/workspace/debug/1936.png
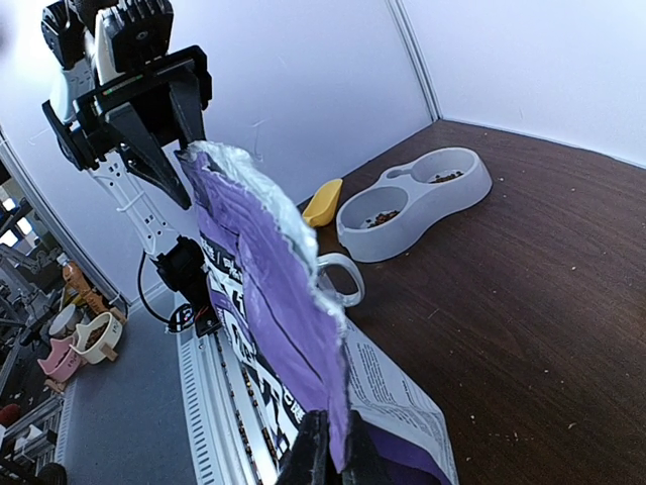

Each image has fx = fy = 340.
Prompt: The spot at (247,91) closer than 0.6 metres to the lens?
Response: no

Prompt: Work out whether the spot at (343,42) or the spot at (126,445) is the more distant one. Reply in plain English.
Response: The farther one is the spot at (343,42).

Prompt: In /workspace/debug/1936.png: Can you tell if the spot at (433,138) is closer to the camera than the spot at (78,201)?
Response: no

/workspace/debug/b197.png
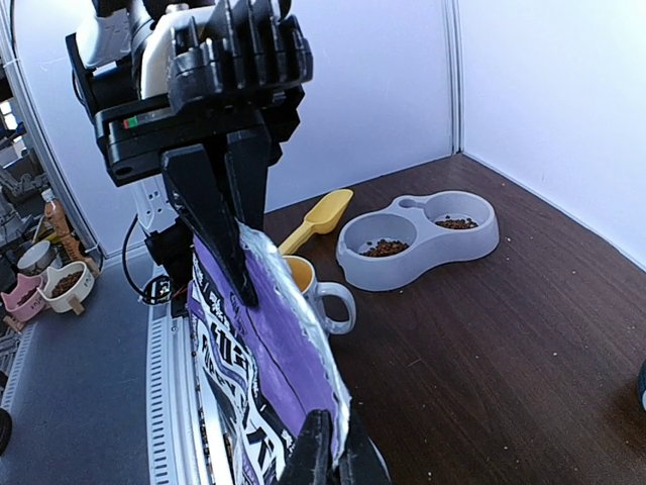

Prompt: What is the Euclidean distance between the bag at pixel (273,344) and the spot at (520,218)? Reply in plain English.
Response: Close to 0.631 metres.

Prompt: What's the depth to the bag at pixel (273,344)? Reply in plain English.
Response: Approximately 0.145 metres.

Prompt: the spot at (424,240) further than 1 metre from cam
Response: no

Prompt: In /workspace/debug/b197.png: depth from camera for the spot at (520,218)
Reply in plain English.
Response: About 0.615 metres from the camera.

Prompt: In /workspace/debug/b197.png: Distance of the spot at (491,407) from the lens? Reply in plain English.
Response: Roughly 0.340 metres.

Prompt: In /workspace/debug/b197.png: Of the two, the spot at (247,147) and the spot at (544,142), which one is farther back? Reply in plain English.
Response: The spot at (544,142) is further.

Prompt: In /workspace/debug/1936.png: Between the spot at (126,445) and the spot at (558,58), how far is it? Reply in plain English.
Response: Just about 1.019 metres.

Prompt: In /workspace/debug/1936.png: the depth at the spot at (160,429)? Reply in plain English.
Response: Close to 0.423 metres.

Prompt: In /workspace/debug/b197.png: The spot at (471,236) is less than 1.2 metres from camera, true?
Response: yes

